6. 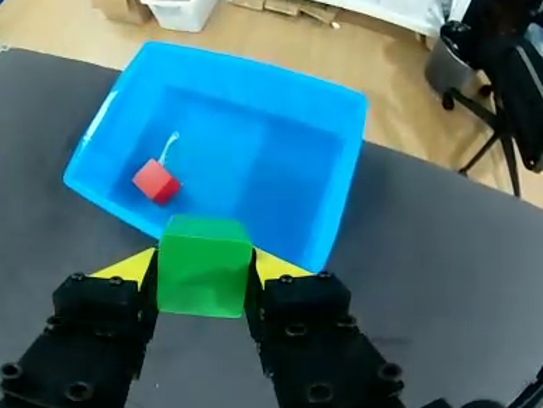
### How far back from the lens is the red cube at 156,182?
Approx. 25.3cm.

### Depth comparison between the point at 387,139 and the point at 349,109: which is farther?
The point at 387,139.

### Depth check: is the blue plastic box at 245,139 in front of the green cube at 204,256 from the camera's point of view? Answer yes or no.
No.

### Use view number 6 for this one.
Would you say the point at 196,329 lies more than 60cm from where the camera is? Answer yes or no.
No.

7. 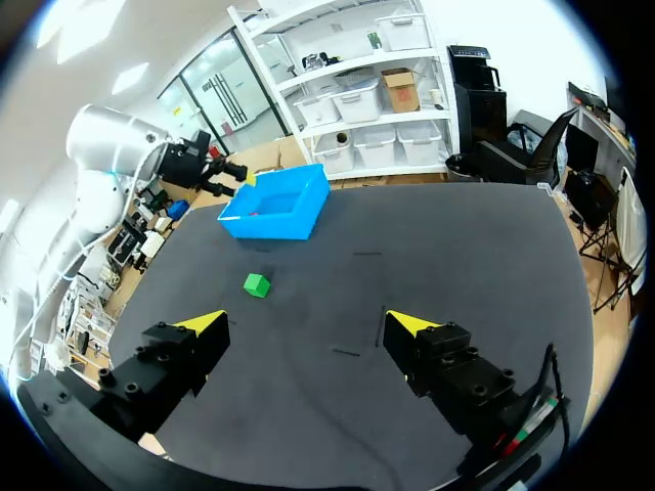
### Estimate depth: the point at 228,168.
Approx. 35.4cm.

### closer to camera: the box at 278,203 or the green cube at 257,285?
The green cube.

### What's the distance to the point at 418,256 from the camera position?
Approx. 30.0cm.

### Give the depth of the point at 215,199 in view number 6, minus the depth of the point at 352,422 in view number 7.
10.1cm.

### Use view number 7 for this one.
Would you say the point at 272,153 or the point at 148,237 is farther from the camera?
The point at 272,153.

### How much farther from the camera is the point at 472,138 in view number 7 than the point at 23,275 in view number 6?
80.8cm.

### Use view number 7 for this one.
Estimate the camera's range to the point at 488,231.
Approx. 26.7cm.

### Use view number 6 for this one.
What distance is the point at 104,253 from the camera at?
Approx. 26.7cm.

